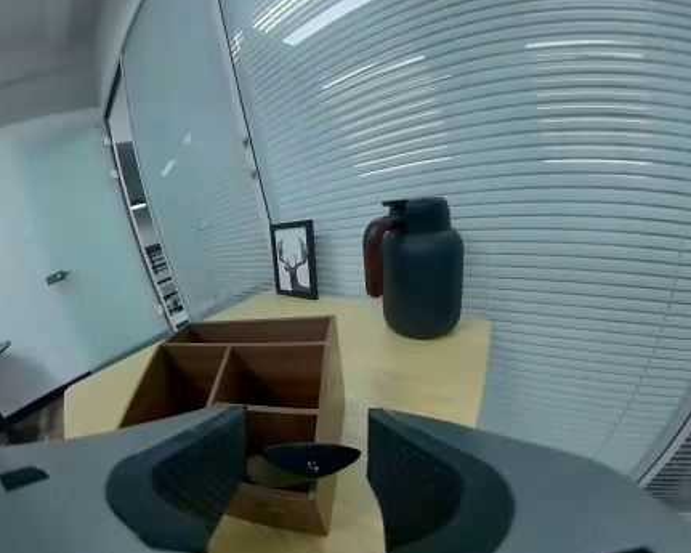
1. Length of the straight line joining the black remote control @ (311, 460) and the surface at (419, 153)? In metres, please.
0.471 m.
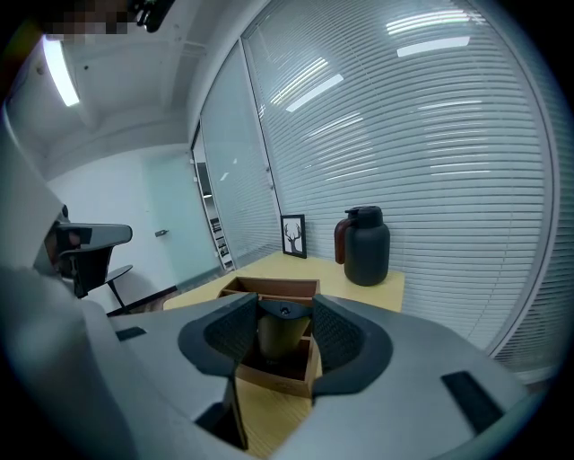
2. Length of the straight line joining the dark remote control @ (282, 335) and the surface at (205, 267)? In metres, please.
2.710 m.
